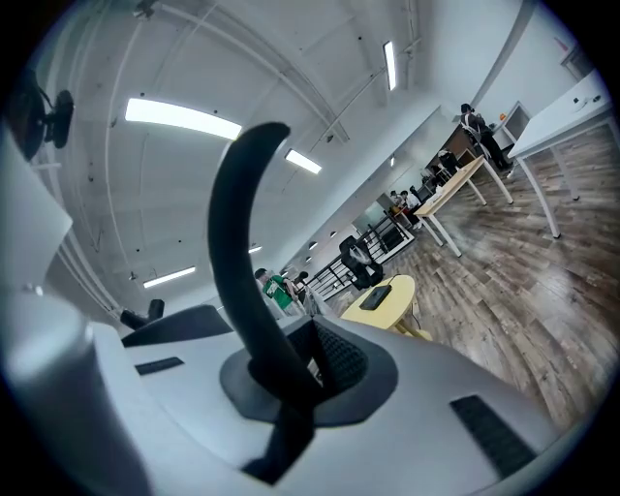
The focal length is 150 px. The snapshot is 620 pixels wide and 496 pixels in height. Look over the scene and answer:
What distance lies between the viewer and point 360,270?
2315mm

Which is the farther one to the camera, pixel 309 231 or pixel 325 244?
pixel 325 244

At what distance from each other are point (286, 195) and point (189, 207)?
2902 mm

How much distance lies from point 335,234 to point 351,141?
12.931ft

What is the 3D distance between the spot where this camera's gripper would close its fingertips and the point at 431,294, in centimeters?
202.6

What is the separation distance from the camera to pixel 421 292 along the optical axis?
161.9 cm

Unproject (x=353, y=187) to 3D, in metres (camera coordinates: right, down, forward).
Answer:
(1.253, -1.718, 4.126)

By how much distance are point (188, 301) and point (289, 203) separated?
470.3 centimetres

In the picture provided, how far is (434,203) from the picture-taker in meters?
1.560

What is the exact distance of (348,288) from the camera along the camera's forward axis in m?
4.817

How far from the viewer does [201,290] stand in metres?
3.920

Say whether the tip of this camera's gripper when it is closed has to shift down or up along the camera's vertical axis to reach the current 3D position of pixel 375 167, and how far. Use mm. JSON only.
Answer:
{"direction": "up", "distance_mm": 2260}

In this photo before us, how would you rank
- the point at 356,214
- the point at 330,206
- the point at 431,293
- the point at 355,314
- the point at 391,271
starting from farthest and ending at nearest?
the point at 356,214
the point at 330,206
the point at 391,271
the point at 431,293
the point at 355,314

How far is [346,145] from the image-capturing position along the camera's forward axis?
152.86 inches

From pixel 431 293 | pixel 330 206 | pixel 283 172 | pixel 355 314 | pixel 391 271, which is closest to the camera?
pixel 355 314

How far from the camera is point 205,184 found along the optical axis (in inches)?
100.53

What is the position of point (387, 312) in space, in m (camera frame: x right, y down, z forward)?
(0.386, 0.342, 0.649)

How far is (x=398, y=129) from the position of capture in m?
3.080

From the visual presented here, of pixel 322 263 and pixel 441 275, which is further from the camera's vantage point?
pixel 322 263

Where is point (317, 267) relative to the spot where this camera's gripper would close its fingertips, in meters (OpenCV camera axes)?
(0.304, 1.100, 7.079)

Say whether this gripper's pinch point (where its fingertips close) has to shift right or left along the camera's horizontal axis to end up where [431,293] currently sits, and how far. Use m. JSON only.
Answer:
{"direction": "right", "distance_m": 1.473}

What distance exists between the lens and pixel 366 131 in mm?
3500

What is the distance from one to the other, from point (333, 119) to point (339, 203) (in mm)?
2372

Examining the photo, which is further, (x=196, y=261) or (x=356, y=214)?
(x=356, y=214)

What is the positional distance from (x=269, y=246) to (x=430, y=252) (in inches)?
215.43

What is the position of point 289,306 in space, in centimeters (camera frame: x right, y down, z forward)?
(-42.4, 118.9, 266.1)

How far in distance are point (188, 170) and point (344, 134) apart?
396.4 cm
